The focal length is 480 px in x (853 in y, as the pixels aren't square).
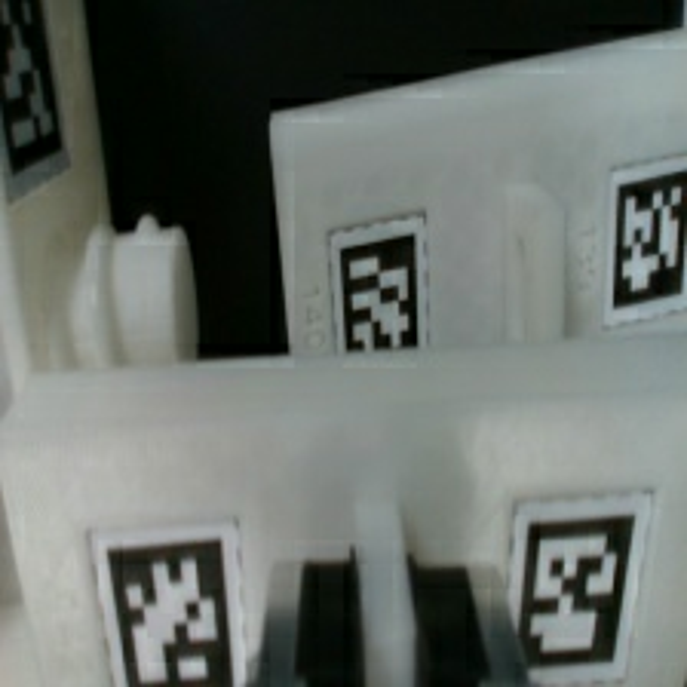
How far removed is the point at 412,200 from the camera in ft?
0.40

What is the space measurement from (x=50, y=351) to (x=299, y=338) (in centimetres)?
5.5

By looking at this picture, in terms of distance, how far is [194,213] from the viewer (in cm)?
13.1

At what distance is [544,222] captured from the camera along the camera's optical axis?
11.3 centimetres

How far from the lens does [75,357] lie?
0.10m

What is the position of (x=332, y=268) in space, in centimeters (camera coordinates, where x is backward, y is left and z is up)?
(-12.5, 0.4, 1.0)

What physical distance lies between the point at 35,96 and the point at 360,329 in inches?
3.07

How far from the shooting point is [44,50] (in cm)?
10.3

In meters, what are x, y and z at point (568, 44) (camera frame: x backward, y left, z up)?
(-0.131, -0.059, 0.045)

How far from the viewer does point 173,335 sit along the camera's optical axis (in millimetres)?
99

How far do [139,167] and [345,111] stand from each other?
5.5 centimetres

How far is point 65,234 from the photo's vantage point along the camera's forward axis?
107 millimetres

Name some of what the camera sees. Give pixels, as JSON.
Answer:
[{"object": "white panel", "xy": [338, 492]}]

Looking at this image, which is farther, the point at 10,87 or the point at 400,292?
the point at 400,292

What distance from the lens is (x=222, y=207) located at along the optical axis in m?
0.13

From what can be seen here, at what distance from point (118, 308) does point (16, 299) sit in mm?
17

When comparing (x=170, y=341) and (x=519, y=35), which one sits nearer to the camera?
(x=170, y=341)
